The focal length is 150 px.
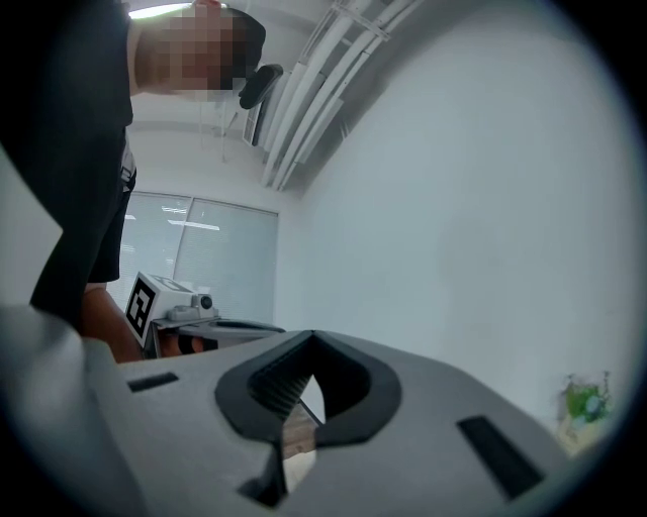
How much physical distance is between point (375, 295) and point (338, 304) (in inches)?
14.24

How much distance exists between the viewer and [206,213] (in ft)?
4.91

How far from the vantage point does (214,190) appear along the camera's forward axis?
1590mm

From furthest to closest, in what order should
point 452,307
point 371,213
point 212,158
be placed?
point 212,158 → point 371,213 → point 452,307

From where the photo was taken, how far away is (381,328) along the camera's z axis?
0.73 m

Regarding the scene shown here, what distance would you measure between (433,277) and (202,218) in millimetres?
2107

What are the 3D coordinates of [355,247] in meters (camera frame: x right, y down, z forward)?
(0.219, -0.062, 1.011)

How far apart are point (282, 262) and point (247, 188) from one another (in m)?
1.11

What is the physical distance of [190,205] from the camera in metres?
1.41

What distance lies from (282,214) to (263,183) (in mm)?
526

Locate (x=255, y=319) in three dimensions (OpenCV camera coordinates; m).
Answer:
(-0.709, 0.660, 1.469)

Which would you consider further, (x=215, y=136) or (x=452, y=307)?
(x=215, y=136)

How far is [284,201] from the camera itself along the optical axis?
201.9 centimetres

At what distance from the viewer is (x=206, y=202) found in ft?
4.99

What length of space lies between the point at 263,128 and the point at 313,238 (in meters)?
1.34

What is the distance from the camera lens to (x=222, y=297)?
1382 millimetres

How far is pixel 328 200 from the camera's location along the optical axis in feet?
4.64

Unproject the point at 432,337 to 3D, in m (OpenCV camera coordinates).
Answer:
(0.443, 0.327, 0.499)

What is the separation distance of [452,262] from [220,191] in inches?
89.40

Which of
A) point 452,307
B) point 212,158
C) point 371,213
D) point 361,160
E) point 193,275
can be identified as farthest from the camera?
point 212,158

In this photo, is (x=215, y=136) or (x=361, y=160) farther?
(x=215, y=136)

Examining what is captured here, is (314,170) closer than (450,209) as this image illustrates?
No

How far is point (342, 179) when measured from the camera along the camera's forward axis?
1.24m
